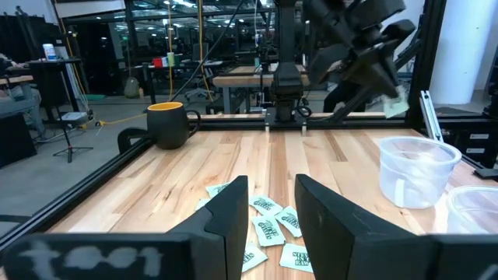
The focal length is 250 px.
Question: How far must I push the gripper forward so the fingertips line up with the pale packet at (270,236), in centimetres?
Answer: Approximately 17.8 cm.

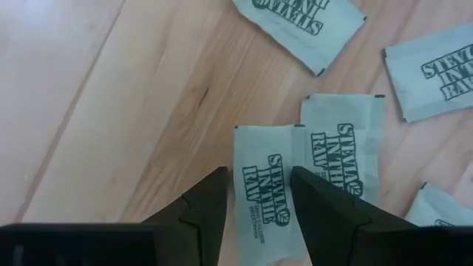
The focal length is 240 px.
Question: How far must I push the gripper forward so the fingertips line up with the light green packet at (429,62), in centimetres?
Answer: Approximately 1.3 cm.

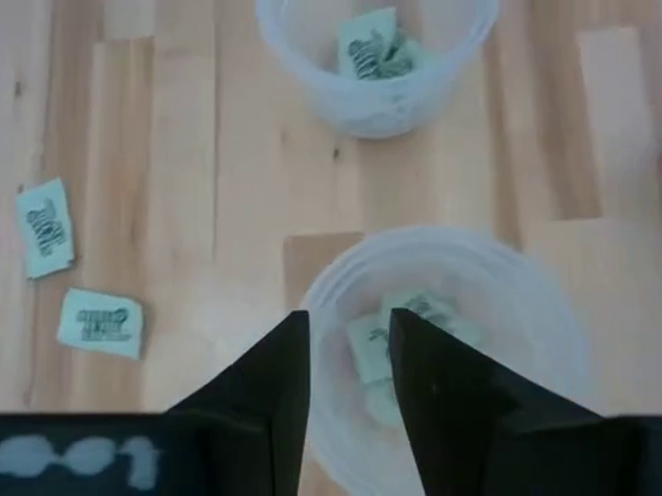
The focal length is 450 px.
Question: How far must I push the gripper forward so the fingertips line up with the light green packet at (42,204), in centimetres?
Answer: Approximately 18.9 cm.

